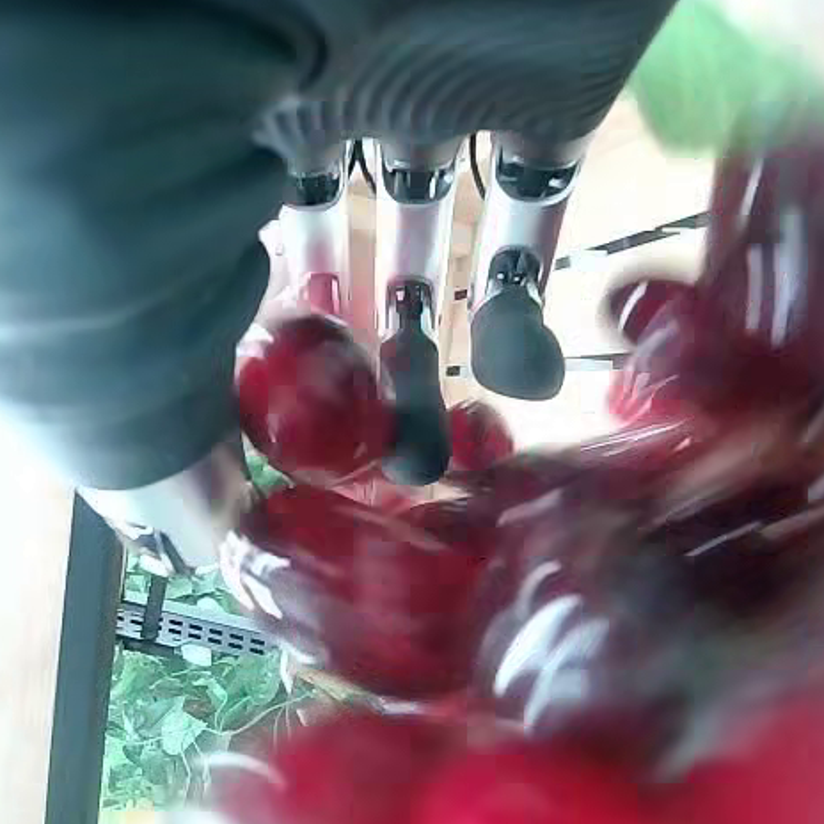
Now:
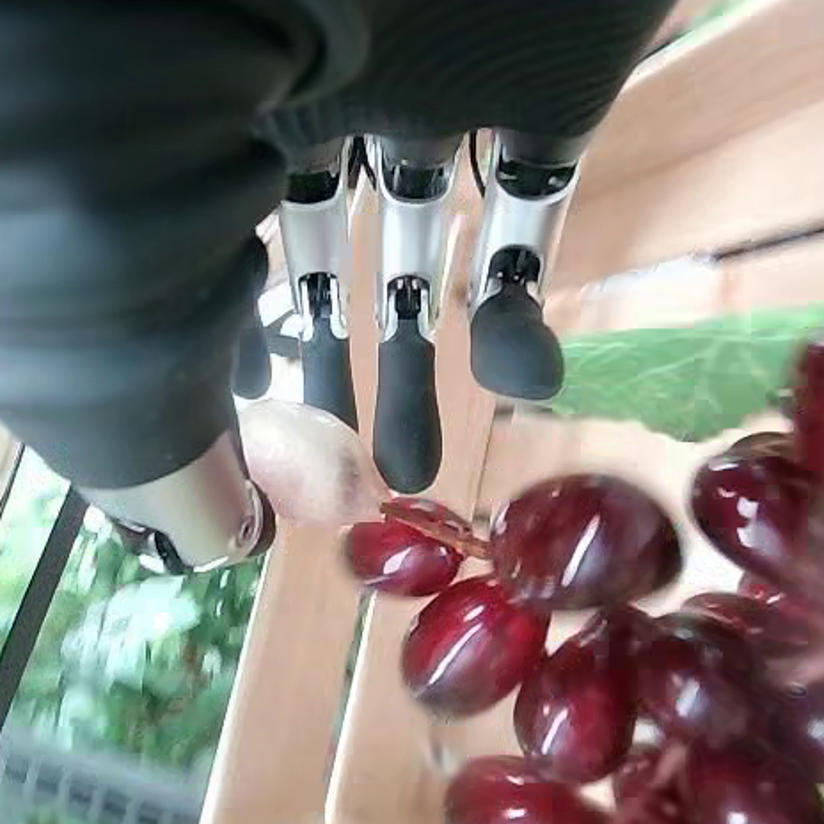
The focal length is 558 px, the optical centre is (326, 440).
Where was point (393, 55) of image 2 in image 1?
on the gripper
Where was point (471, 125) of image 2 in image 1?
on the gripper
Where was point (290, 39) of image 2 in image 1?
on the gripper
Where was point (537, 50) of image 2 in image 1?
on the gripper
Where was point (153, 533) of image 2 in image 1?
on the gripper
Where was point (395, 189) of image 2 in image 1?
on the gripper
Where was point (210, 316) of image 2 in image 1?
on the gripper
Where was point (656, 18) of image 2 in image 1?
on the gripper
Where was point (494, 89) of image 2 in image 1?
on the gripper
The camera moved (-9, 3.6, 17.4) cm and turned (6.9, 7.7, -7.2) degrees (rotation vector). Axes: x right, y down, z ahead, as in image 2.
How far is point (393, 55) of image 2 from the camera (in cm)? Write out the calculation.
In image 1: it moves with the camera, so can't triangulate
Depth by eye: about 6.2 cm
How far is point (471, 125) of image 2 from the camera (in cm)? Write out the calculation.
In image 1: it moves with the camera, so can't triangulate
Depth by eye: about 8.1 cm
